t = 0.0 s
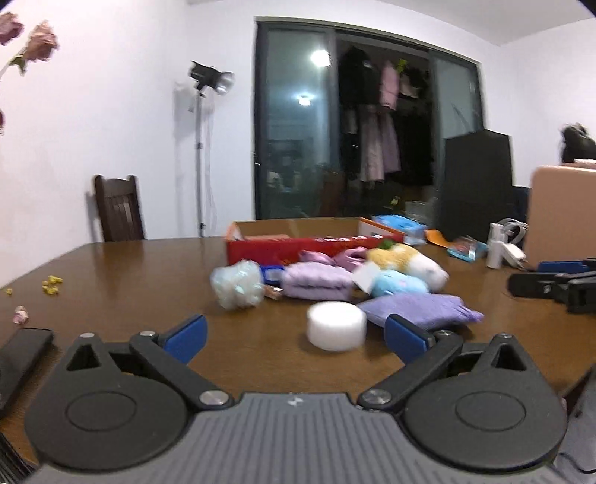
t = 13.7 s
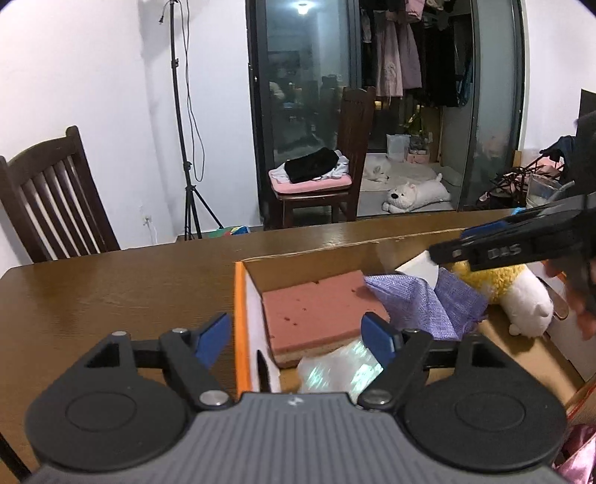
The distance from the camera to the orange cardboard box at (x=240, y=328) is 173 millimeters.
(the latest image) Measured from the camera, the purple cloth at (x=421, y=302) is 203 millimeters away.
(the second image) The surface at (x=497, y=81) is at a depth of 1487 millimeters.
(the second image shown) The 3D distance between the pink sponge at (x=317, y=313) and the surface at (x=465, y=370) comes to 168 millimeters.
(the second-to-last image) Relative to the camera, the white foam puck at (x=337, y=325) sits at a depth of 264 millimeters.
